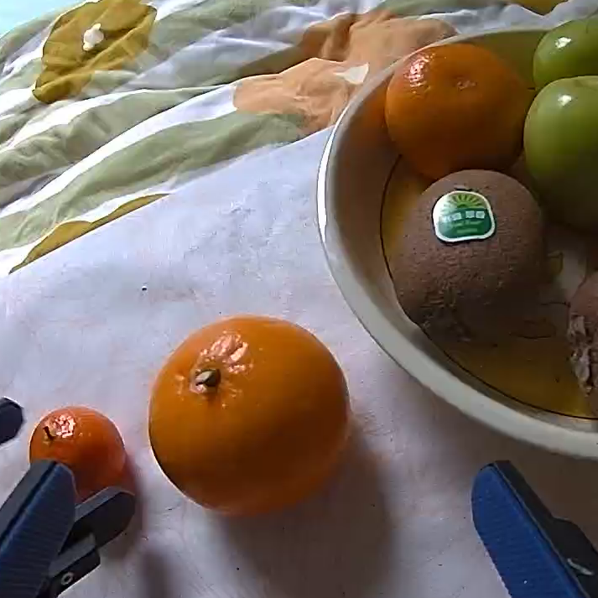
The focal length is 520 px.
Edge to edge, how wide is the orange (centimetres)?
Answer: 5.7
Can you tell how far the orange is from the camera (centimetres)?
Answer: 13.0
